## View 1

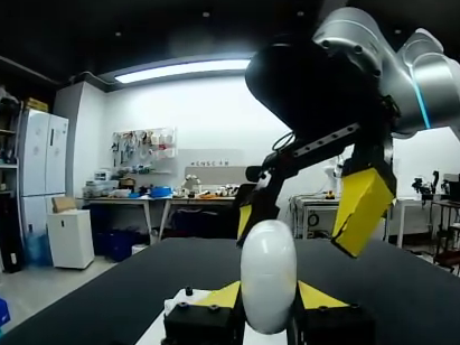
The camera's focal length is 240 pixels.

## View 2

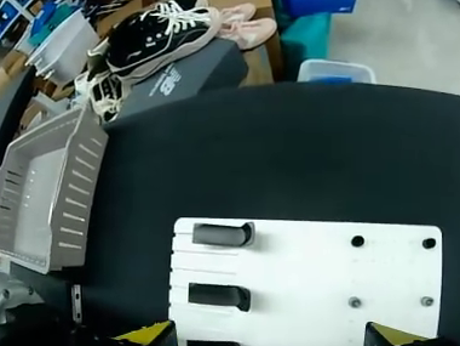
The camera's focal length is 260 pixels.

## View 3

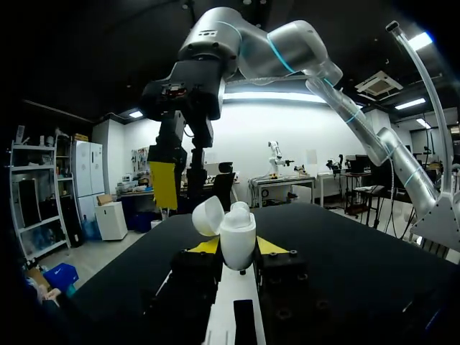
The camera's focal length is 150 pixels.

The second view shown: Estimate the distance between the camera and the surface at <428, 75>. I'd estimate 3.5 ft.
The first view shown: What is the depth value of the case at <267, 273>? Around 0.3 ft.
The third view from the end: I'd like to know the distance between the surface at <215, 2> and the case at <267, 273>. The distance is about 10.9 ft.
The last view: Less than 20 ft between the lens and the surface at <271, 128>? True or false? true
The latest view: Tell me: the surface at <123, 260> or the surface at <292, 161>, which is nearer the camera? The surface at <123, 260> is nearer.
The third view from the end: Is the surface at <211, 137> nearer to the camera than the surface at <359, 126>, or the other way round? The surface at <359, 126> is in front.
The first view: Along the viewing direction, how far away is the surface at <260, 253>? Estimated at 0.3 ft.
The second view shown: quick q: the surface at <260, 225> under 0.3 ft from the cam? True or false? false
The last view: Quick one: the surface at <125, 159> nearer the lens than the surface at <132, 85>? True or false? false
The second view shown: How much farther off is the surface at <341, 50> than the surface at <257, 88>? About 3.0 ft.
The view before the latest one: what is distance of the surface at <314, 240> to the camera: 0.8 ft, roughly.
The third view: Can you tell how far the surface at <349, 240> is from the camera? Around 0.9 ft.
